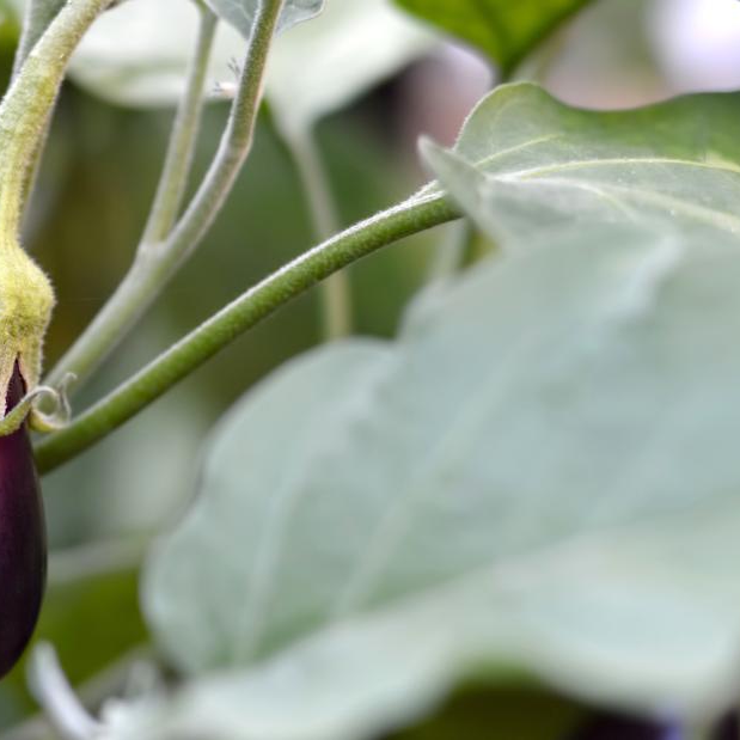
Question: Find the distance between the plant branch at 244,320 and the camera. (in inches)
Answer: 18.7

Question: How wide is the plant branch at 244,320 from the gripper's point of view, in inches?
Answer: 0.3

